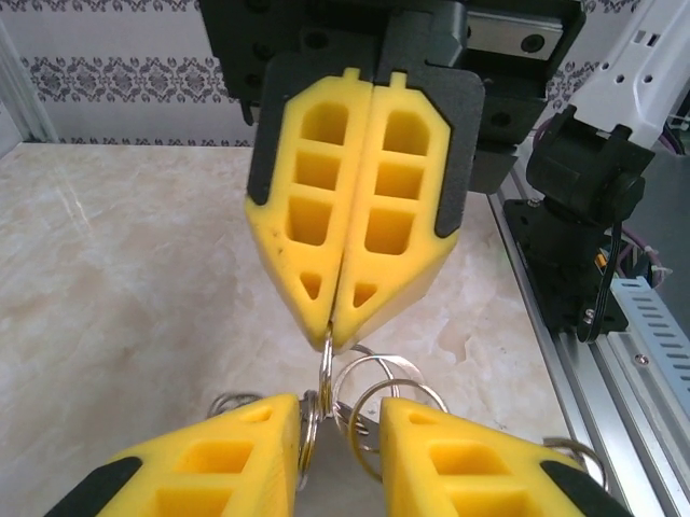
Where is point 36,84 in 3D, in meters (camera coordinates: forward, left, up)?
(0.689, 0.496, 0.292)

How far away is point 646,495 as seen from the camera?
0.277 meters

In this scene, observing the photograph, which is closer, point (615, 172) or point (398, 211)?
point (398, 211)

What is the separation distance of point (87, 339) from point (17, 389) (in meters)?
0.062

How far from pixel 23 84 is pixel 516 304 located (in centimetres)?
80.5

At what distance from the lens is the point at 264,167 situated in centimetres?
9.9

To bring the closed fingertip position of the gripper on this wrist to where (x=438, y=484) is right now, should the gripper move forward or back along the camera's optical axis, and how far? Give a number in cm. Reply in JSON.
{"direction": "back", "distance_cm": 3.5}

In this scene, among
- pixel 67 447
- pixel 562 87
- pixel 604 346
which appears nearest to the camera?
pixel 67 447

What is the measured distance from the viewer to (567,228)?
1.282ft

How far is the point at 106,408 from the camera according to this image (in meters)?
0.328

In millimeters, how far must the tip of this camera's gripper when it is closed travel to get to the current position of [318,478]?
226

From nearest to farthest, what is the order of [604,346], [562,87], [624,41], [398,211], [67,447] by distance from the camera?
[398,211]
[67,447]
[624,41]
[604,346]
[562,87]

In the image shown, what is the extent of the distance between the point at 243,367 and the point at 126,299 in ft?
0.491

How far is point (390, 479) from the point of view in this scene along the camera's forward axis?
0.269 ft

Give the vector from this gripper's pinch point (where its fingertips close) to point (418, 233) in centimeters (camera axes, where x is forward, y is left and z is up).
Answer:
(0.3, -1.8, 4.1)

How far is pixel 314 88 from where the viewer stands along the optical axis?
10.0 cm

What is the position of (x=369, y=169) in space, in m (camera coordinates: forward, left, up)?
(0.097, -0.007, 0.021)

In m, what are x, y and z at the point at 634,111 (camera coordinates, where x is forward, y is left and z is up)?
(0.322, -0.228, 0.116)

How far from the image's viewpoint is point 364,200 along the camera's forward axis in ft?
0.319

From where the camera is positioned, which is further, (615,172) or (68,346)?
(68,346)

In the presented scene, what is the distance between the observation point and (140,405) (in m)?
0.330

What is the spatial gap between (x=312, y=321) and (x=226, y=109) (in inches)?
26.63

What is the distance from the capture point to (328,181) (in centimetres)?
10.3

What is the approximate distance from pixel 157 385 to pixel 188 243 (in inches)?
7.16

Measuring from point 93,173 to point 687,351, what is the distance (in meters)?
0.718

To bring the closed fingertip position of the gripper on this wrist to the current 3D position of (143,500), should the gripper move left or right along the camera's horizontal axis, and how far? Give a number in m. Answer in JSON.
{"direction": "left", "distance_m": 0.026}

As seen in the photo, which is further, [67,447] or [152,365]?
[152,365]
